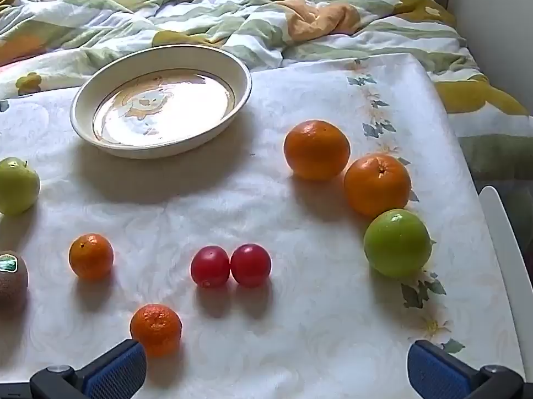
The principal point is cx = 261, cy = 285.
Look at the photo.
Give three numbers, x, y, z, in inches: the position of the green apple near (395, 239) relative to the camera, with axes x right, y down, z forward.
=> (3.4, -0.2, 11.2)
